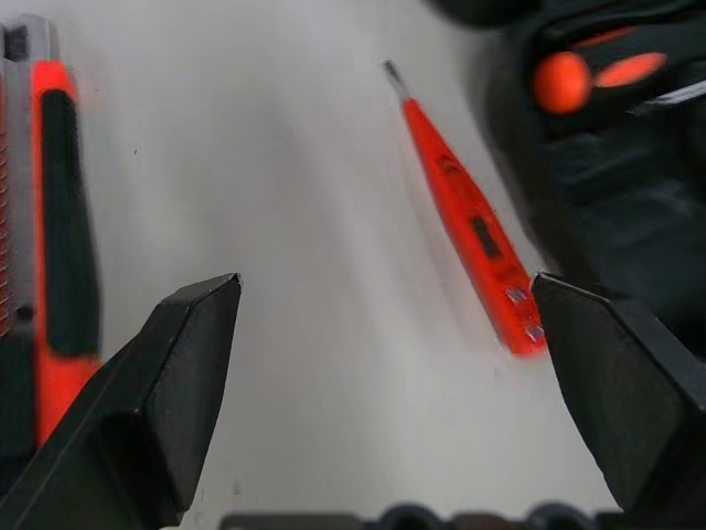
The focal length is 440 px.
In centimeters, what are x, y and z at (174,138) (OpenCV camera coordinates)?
(-6.1, -4.4, 15.0)

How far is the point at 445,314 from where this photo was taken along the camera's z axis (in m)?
0.156

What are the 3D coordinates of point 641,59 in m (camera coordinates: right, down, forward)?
(0.110, -0.079, 0.162)

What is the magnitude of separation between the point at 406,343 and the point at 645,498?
9.2 centimetres

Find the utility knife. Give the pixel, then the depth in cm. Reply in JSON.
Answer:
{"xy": [50, 222], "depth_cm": 12.8}

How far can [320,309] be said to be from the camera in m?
0.150

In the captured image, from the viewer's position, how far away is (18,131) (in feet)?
0.434

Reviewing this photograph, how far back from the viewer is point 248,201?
5.96 inches

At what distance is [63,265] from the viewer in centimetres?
12.6

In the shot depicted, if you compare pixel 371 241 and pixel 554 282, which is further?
pixel 371 241

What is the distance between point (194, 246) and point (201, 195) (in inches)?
0.70

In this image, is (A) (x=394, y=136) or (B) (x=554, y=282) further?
(A) (x=394, y=136)

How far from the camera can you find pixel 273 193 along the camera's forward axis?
0.505 ft

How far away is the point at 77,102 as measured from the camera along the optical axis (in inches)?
5.83

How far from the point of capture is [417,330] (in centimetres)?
15.4

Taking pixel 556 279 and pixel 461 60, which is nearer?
pixel 556 279

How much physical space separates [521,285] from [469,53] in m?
0.095

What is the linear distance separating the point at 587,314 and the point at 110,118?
0.513 feet
